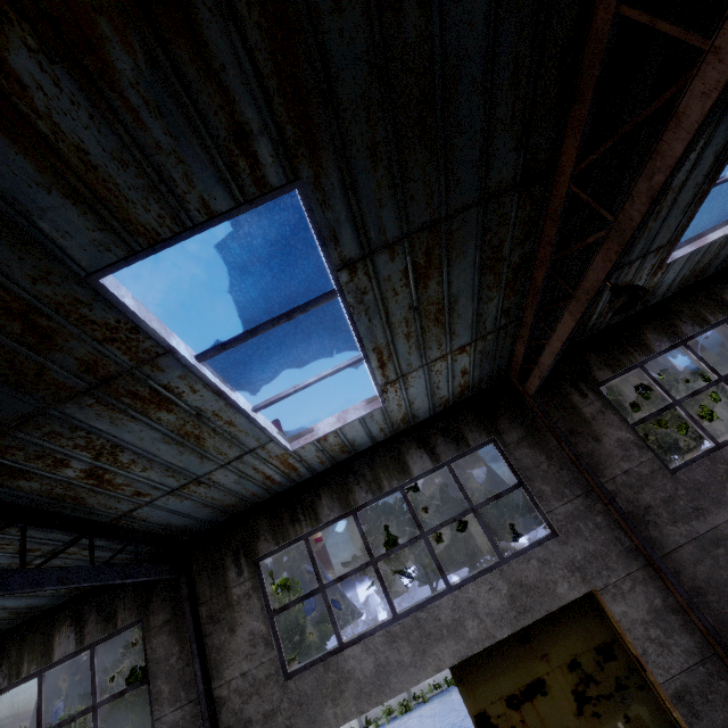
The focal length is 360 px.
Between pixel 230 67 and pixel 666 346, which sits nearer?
pixel 230 67

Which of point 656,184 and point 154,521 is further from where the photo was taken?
point 154,521

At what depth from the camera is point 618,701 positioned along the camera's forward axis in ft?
18.9

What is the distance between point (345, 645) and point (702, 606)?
5.98m

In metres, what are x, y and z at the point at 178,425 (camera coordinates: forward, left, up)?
(4.95, 2.53, -0.84)

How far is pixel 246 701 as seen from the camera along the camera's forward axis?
638cm

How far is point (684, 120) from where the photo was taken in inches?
112

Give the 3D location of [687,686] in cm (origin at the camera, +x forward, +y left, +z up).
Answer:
(554, -492, -490)

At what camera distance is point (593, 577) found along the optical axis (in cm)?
633

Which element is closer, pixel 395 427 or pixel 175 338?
pixel 175 338

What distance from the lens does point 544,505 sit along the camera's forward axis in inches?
273

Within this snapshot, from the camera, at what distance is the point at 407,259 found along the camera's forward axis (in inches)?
172

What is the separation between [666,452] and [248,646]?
33014mm

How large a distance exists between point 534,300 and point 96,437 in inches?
257

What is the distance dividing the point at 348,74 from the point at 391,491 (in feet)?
22.6

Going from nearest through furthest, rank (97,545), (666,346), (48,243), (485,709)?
(48,243) → (485,709) → (97,545) → (666,346)

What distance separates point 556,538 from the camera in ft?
21.9

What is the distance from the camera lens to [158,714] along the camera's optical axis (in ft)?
21.4

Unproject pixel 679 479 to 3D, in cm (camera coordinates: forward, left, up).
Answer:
(676, -586, -214)

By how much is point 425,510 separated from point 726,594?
1865 cm

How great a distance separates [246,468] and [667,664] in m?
7.46

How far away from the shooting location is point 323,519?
7.52m

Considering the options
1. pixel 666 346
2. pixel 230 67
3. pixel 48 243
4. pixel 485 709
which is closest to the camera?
pixel 230 67
